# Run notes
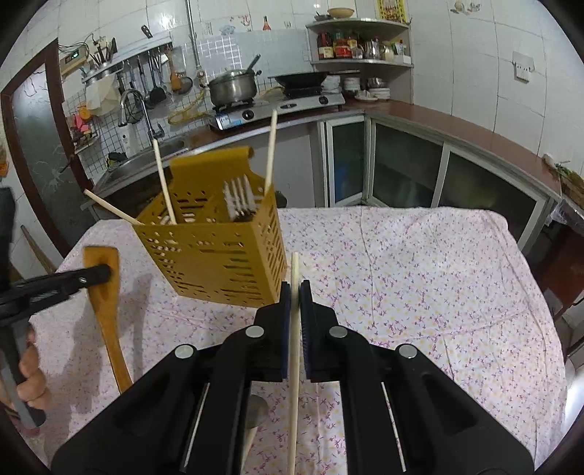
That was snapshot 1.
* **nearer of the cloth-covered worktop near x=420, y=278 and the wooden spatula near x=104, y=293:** the wooden spatula
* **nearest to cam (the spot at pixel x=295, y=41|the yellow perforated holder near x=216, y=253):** the yellow perforated holder near x=216, y=253
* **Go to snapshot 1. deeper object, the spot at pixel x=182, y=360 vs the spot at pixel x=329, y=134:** the spot at pixel x=329, y=134
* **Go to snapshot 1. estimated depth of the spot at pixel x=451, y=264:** 26 cm
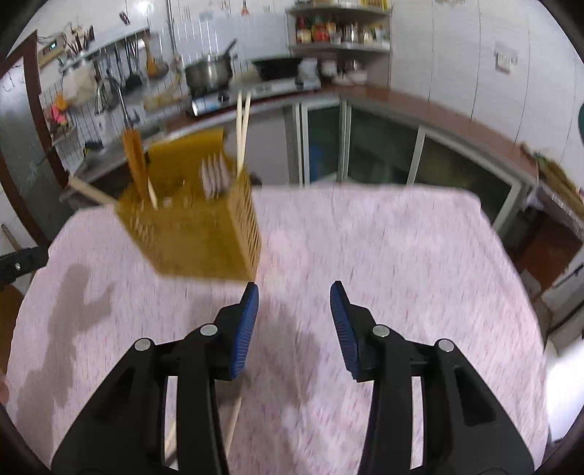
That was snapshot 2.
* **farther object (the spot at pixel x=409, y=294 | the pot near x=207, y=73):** the pot near x=207, y=73
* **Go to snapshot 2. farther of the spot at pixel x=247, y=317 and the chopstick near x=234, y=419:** the chopstick near x=234, y=419
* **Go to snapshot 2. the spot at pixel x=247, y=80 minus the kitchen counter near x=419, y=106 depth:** 16 cm
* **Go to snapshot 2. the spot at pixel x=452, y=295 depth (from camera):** 23 cm
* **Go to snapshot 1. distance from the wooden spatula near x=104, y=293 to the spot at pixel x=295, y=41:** 175 cm
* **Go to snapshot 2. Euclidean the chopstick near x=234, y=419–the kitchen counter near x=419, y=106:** 135 cm
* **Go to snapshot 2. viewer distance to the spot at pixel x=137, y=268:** 29 cm
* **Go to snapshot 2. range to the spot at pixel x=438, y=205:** 35 cm
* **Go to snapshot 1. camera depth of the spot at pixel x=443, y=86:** 97 cm
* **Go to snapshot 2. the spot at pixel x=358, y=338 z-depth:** 7 cm
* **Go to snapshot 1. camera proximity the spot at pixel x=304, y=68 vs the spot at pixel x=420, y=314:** the spot at pixel x=420, y=314
